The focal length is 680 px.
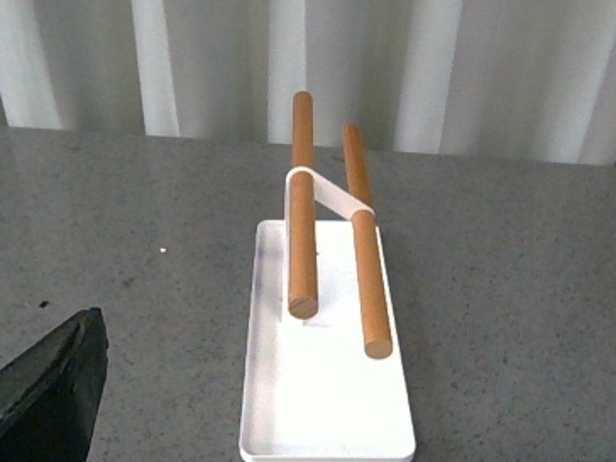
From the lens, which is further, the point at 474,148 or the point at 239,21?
the point at 474,148

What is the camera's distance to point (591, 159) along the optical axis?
2.407 ft

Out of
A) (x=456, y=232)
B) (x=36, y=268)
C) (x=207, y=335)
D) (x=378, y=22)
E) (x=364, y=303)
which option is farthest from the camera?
(x=378, y=22)

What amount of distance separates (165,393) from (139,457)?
50 millimetres

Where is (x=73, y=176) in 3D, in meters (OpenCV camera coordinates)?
(-0.232, -0.054, 0.669)

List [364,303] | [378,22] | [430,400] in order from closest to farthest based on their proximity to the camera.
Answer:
1. [364,303]
2. [430,400]
3. [378,22]

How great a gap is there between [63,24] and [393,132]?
0.37m

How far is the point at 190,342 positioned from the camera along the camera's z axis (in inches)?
19.24

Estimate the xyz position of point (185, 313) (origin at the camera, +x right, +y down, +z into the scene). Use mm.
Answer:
(-92, 62, 512)

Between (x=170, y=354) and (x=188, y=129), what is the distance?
0.33 meters

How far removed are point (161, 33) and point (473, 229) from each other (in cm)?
35.8

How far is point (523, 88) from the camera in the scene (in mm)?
725

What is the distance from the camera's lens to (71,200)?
0.63 metres

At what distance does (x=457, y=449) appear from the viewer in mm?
423

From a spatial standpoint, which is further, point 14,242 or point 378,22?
point 378,22

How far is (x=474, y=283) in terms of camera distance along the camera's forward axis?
55.8 centimetres

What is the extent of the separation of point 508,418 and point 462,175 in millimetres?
318

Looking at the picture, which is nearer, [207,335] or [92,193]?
[207,335]

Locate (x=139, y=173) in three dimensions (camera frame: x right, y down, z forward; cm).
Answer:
(-16.9, -5.8, 68.0)

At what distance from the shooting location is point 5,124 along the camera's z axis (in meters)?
0.78

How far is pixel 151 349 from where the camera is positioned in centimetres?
48.1

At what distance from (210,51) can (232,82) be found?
0.159 ft

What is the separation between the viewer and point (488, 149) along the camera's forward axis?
0.77 m
